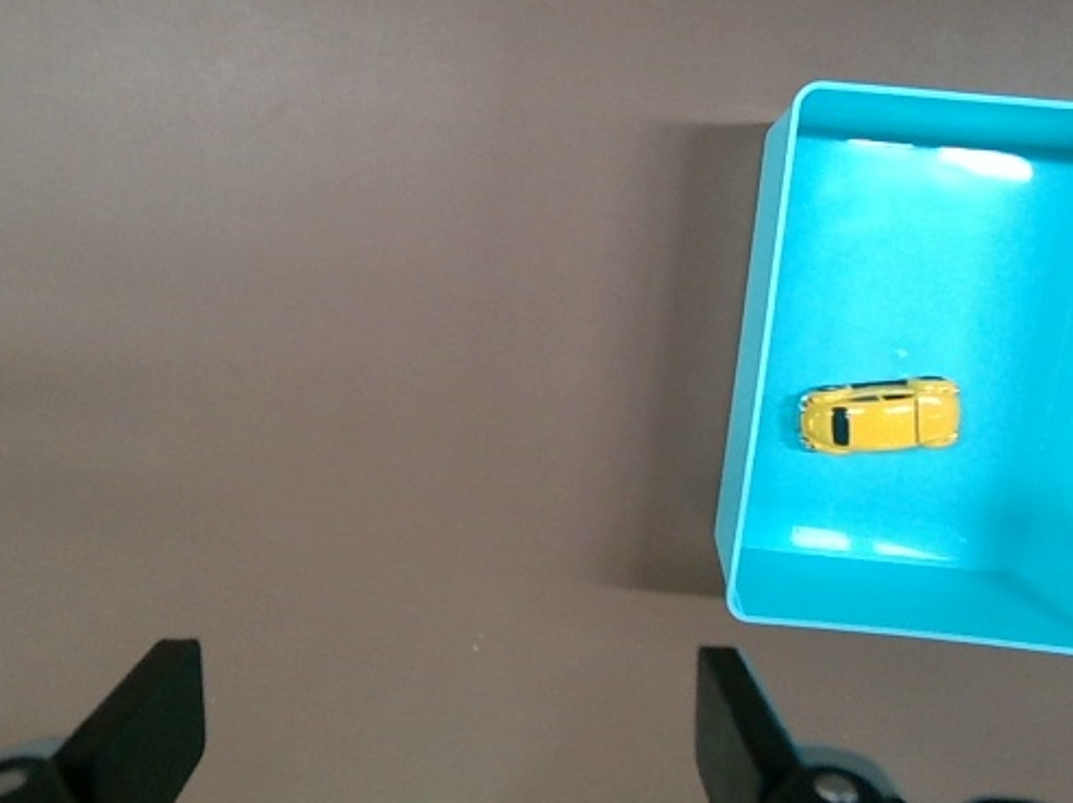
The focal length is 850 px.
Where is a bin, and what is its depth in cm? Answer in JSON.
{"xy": [749, 377], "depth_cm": 52.6}
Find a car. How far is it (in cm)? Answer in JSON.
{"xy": [873, 418], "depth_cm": 54.8}
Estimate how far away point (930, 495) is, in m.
0.592
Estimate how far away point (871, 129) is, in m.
0.549
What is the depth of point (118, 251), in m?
0.605
